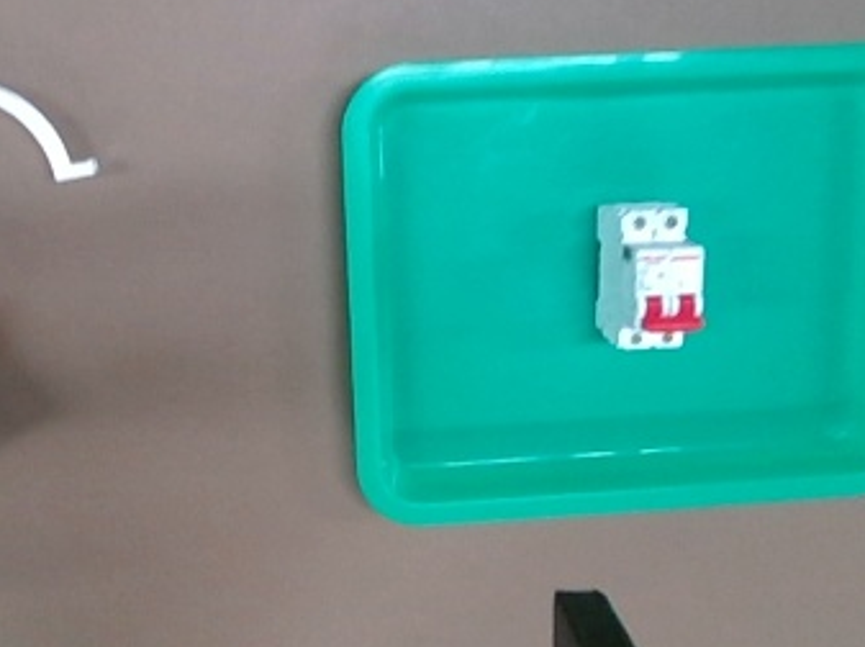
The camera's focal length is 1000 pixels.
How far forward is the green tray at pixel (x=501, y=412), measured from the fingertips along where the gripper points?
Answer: The green tray is 16.4 inches ahead.
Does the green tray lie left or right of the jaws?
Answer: From what I can see, right.
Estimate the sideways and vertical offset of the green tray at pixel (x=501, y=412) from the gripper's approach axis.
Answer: You'd move 4.7 inches to the right and 3.3 inches down.
